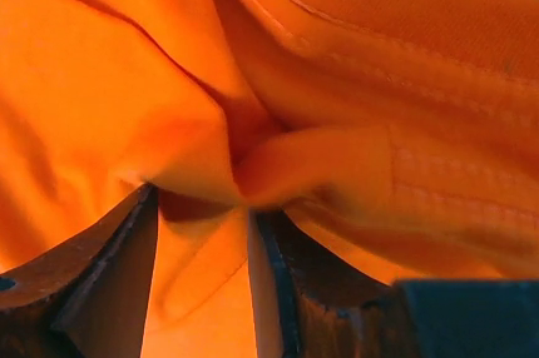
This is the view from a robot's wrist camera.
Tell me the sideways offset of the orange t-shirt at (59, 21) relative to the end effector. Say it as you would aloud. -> Left: four centimetres.
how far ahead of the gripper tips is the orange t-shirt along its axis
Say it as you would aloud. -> Three centimetres.
